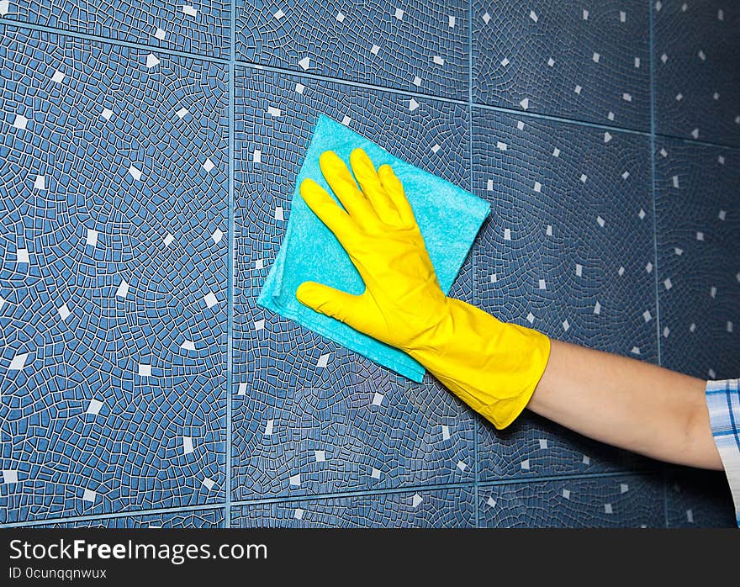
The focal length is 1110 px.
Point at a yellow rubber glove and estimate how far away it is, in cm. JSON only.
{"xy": [417, 295], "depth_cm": 97.2}
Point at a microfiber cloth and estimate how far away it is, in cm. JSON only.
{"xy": [335, 267], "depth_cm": 101.9}
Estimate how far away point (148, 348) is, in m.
0.96
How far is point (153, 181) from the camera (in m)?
0.96
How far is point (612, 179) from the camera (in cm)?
119.1
